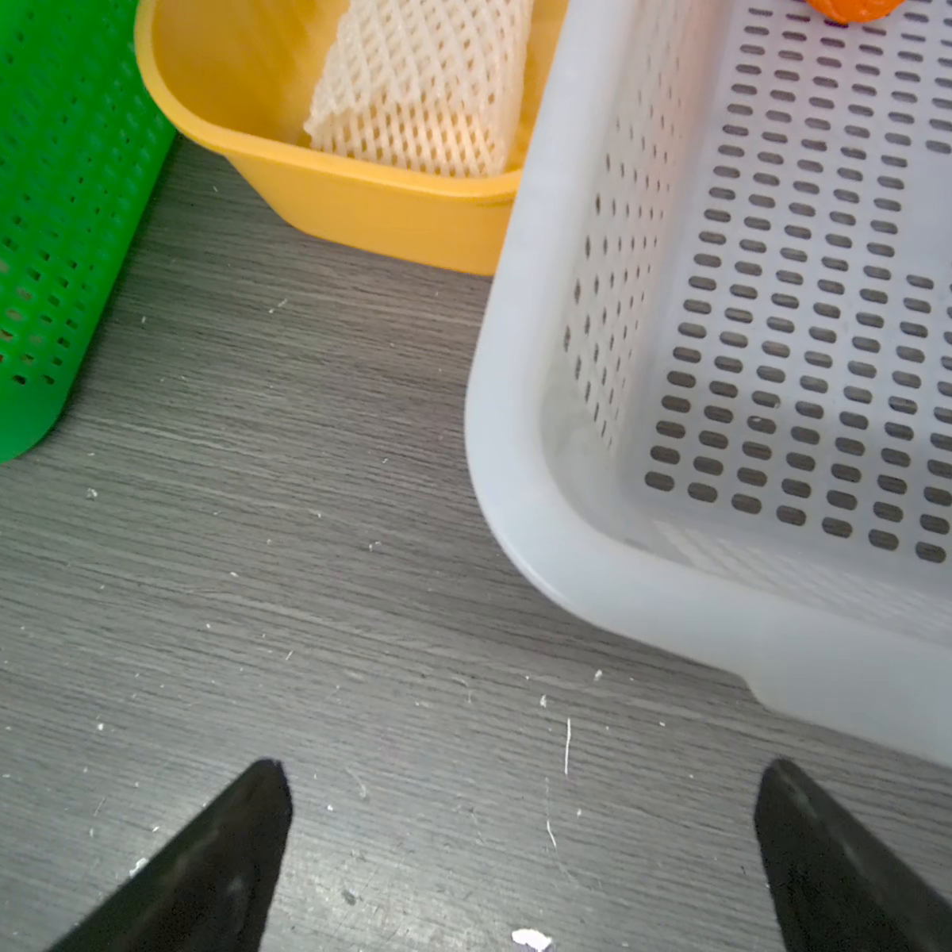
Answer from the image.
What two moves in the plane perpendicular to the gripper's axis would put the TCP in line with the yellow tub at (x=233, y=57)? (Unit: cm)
11.6 to the left and 13.2 up
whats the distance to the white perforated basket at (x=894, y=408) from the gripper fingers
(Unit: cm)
19.3
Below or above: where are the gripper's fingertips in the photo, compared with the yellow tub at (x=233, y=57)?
below
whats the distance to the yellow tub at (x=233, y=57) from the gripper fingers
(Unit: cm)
25.6
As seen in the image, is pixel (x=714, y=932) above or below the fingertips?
below
